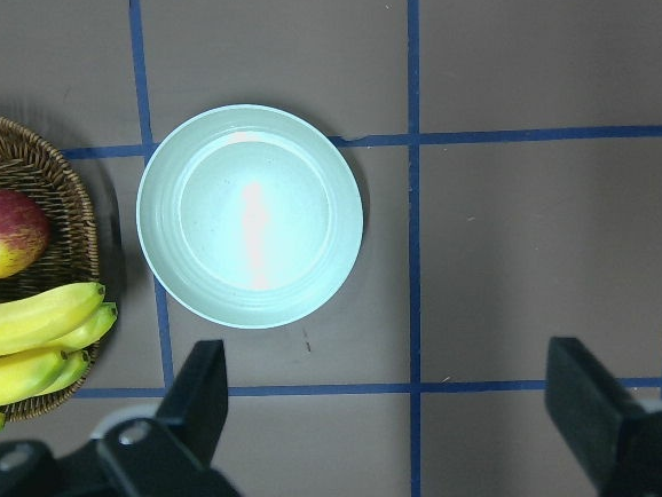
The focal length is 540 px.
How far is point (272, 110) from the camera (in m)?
0.448
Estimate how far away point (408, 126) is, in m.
0.473
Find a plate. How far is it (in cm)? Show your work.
Position in the image: (250, 213)
Opposite edges: (168, 136), (329, 297)
Span in pixels = √((329 − 168)² + (297 − 136)²) = 228 px
True span ≈ 19.7 cm
Distance = focal length × true span ÷ span in pixels = 540 × 19.7 ÷ 228 = 46.7 cm
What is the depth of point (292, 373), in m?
0.516
